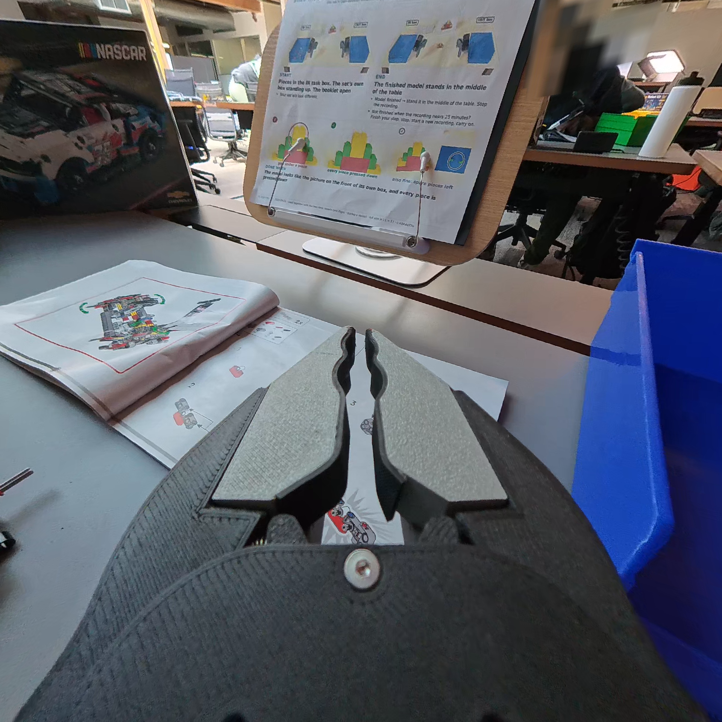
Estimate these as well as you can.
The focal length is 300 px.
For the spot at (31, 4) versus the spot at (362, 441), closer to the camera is the spot at (362, 441).
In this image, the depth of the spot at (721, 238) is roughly 68 inches.
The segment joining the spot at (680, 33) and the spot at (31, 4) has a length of 365 inches.
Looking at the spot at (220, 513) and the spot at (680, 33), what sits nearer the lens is the spot at (220, 513).
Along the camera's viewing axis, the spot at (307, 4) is 14 inches out.
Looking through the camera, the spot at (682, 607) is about 6 inches away.
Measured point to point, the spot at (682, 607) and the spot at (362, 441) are 7 inches apart.
